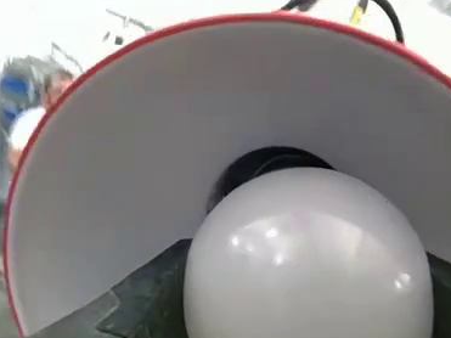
**Question:** fingertips to the lightbulb under 2cm?
**Answer:** no

